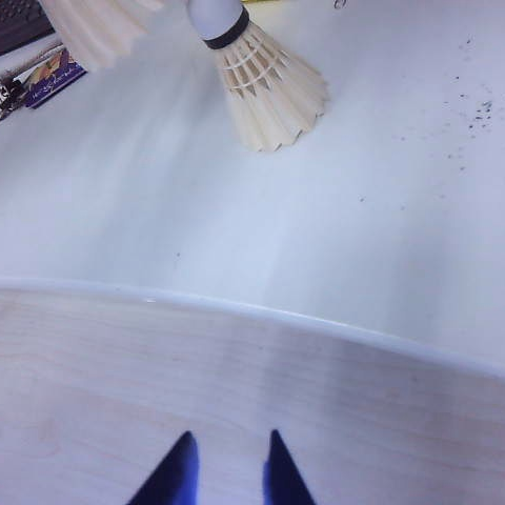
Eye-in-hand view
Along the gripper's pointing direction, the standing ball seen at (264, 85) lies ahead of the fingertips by 199 millimeters.
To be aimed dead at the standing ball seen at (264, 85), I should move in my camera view up.
